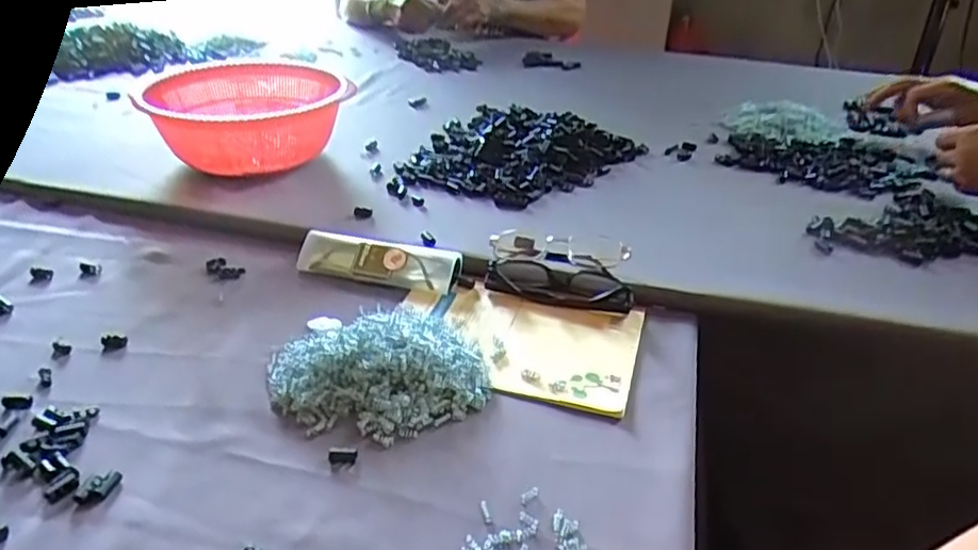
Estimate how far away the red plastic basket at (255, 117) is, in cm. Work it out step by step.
Edge pixels: (128, 92), (354, 91)
Real span ≈ 27.7 cm
Apparent span = sqrt((354 - 128)^2 + (92 - 91)^2) = 226 px
Focal length ≈ 700 px
Depth = focal length * real span / apparent span = 700 * 27.7 / 226 = 85.8 cm
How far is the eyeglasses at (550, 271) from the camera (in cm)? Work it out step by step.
Edge pixels: (485, 276), (634, 294)
Real span ≈ 13.7 cm
Apparent span = sqrt((634 - 485)^2 + (294 - 276)^2) = 150 px
Depth = focal length * real span / apparent span = 700 * 13.7 / 150 = 63.9 cm
